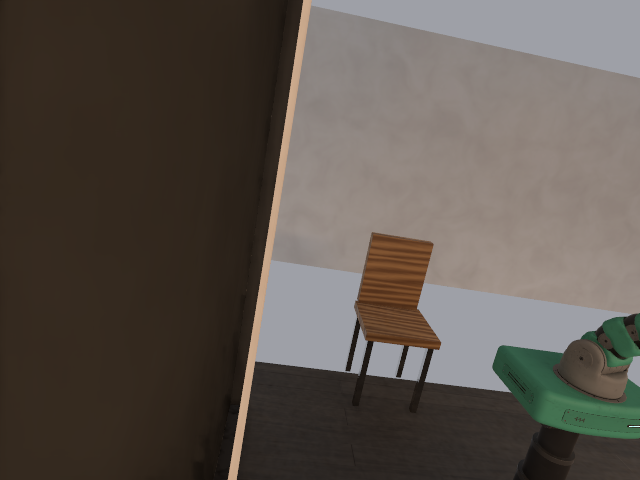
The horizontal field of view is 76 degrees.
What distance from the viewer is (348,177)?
4.539 m

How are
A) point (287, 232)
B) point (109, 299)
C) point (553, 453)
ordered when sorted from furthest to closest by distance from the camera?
point (287, 232)
point (553, 453)
point (109, 299)

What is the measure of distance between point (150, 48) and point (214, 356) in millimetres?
854

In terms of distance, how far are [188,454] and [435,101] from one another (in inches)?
170.31

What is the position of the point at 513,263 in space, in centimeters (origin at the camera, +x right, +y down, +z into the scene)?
(234.9, 28.5, 495.1)

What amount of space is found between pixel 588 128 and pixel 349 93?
2.726 meters

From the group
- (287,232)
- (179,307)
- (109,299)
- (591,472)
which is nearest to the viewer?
(109,299)

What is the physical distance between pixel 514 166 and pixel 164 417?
488.5 cm

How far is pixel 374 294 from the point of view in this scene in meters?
2.671

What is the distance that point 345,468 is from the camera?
6.453 ft

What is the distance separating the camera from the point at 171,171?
1.204 feet

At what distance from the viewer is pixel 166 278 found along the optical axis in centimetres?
40.9

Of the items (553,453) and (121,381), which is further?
(553,453)

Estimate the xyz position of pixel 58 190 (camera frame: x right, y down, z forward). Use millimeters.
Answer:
(-120, -23, 186)

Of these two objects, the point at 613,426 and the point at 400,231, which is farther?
the point at 400,231

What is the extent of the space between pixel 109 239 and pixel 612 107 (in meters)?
5.637

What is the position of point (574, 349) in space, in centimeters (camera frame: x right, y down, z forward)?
(71.7, 30.8, 114.8)

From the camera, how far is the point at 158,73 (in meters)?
0.294

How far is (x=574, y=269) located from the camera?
502.7 cm

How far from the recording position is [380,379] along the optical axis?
108.68 inches

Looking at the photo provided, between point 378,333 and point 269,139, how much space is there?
1.212 meters

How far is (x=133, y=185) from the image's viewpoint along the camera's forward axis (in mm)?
279

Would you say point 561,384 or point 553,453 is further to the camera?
point 553,453
